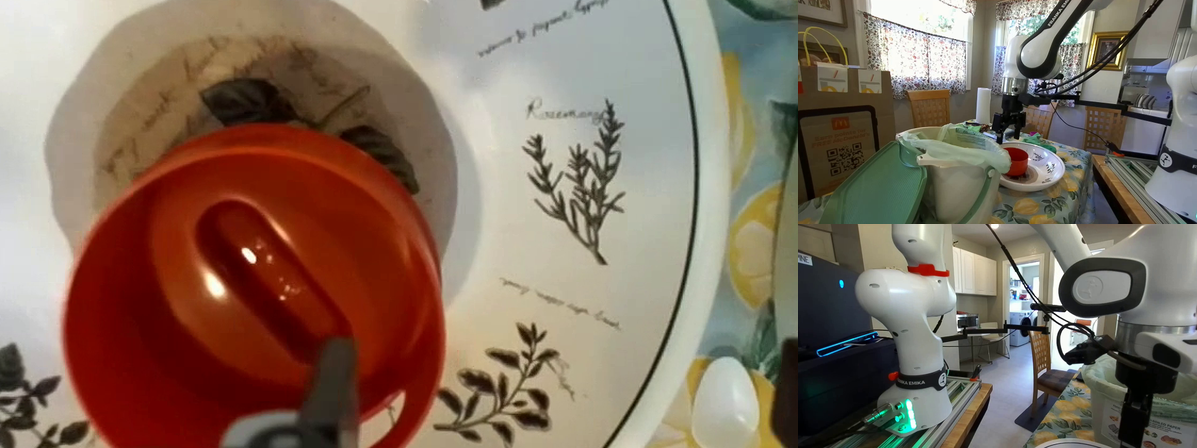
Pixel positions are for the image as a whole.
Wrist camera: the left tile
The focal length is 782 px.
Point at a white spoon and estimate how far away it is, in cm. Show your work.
Position in the image: (727, 412)
Opposite edges: (698, 446), (757, 446)
Span in pixels = 757 − 698 = 59 px
Physical span ≈ 2.7 cm
Distance = focal length × physical span ÷ span in pixels = 782 × 2.7 ÷ 59 = 35.8 cm
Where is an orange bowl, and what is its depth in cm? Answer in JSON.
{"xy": [222, 284], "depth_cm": 29.6}
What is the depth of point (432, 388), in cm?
25.0
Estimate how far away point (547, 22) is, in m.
0.267
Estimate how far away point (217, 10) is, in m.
0.277
